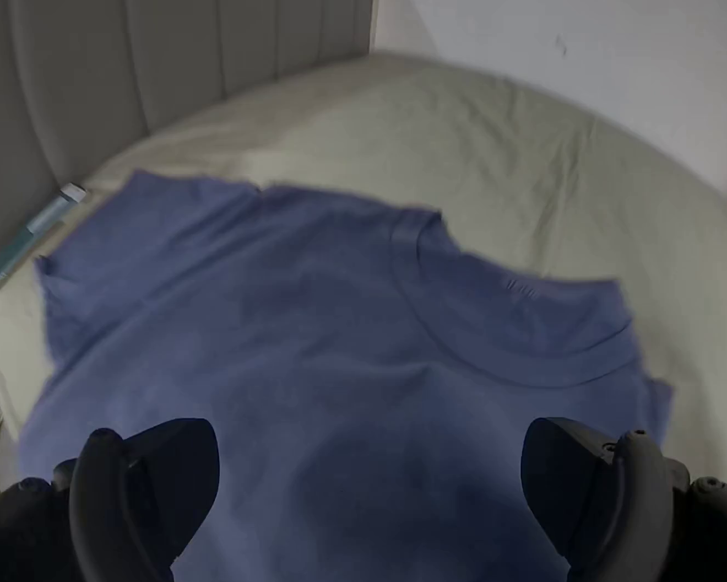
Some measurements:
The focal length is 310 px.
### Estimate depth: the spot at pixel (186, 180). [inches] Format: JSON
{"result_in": 10.9}

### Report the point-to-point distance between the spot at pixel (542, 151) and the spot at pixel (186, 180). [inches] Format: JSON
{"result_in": 18.1}

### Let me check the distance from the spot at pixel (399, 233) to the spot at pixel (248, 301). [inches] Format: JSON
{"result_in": 4.8}

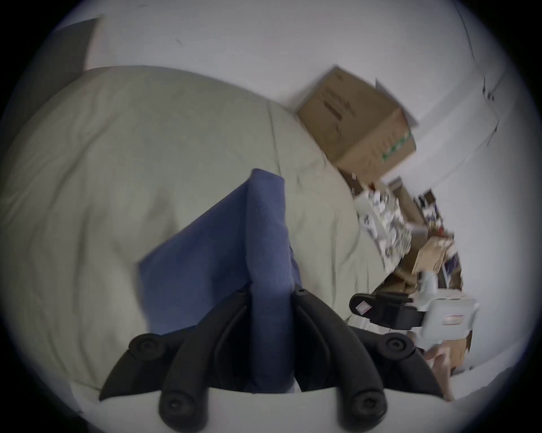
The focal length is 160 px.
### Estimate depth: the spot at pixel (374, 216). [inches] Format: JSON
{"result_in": 24.7}

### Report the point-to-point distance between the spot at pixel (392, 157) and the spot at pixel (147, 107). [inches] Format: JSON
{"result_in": 48.5}

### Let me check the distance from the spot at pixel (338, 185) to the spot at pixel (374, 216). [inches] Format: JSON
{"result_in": 8.6}

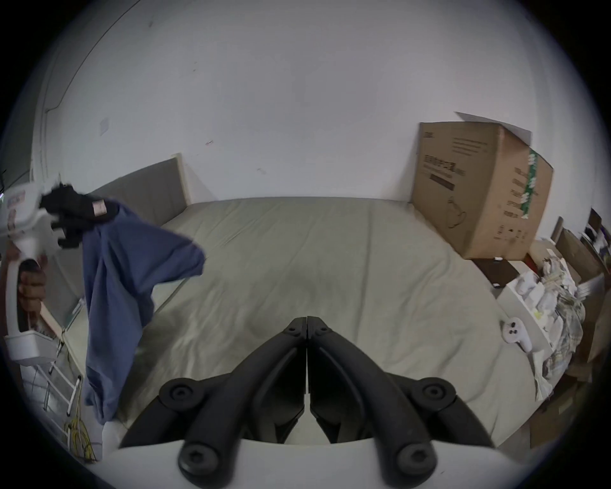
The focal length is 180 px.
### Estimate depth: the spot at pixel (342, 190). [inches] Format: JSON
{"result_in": 40.4}

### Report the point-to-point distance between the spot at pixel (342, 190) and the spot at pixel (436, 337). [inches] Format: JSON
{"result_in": 35.7}

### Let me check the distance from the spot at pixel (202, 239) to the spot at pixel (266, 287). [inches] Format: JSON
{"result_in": 16.3}

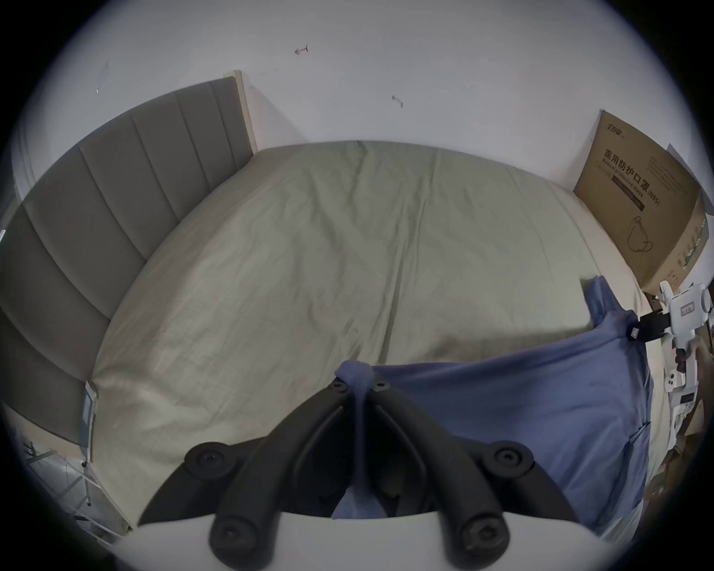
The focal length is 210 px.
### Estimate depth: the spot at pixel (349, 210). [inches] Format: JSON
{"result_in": 14.8}

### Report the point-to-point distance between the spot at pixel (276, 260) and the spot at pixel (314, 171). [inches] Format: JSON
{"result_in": 12.8}

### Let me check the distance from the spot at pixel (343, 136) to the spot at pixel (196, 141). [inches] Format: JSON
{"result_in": 20.8}

